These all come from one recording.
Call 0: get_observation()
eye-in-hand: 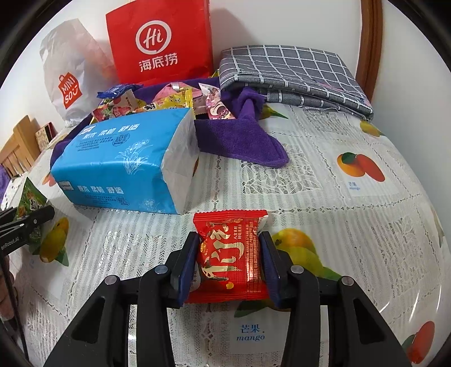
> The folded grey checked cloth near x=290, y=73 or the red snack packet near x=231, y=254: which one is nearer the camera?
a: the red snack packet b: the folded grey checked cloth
a
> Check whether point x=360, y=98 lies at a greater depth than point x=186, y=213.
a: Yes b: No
a
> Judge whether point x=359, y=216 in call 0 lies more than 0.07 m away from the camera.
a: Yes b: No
a
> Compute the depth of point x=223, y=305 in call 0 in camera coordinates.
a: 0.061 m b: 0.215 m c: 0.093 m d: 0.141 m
c
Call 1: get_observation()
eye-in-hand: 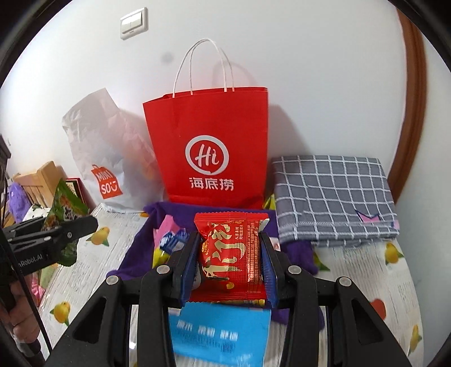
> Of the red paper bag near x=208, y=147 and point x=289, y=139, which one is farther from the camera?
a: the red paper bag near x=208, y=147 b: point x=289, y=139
b
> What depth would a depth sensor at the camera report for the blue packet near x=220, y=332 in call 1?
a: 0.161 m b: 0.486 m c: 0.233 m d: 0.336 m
a
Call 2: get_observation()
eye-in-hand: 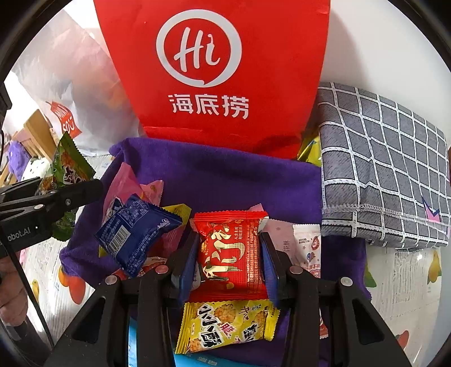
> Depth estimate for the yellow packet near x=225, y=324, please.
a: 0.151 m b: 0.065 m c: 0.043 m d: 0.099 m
d
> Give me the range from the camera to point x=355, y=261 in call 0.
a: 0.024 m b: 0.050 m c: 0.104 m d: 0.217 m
c
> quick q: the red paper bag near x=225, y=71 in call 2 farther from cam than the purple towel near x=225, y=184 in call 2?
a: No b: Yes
a
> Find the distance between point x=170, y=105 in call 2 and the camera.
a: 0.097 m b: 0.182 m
b
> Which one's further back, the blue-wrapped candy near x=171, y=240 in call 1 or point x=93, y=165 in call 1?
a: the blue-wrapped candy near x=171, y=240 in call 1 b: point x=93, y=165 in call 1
b
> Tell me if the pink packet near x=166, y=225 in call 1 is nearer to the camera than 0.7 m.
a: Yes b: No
a
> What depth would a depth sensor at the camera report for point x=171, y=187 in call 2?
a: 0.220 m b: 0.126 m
a
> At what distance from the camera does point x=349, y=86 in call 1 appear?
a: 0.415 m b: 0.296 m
b
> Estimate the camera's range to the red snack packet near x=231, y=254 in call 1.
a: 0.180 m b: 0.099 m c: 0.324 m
b
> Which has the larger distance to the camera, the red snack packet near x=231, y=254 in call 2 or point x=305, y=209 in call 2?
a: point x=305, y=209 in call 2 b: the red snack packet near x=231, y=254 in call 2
a
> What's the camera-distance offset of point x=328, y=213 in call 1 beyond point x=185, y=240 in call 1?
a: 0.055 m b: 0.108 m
a
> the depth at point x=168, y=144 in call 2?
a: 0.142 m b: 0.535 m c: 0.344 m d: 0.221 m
d
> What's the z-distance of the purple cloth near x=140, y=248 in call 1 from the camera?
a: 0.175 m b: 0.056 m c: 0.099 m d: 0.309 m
d
